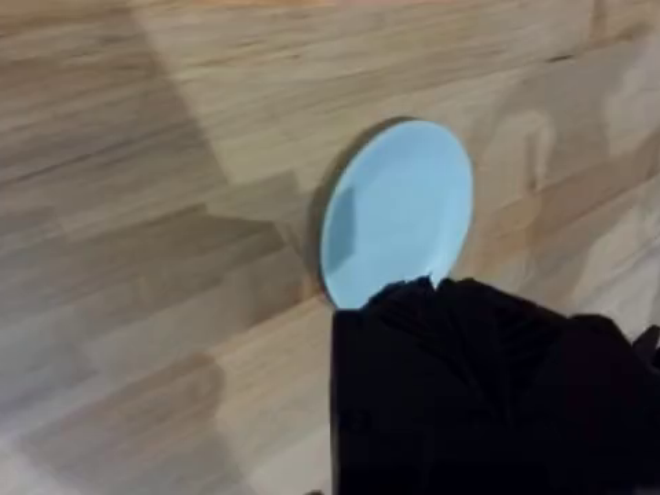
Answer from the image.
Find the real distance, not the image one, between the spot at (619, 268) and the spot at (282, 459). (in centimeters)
about 42.0 cm
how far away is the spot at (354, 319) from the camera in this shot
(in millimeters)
about 163 mm
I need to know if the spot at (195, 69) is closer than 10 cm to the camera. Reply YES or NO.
NO
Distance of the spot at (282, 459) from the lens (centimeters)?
about 28.7 cm
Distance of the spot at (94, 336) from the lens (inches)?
about 7.5 in
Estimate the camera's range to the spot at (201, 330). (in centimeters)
about 22.2 cm
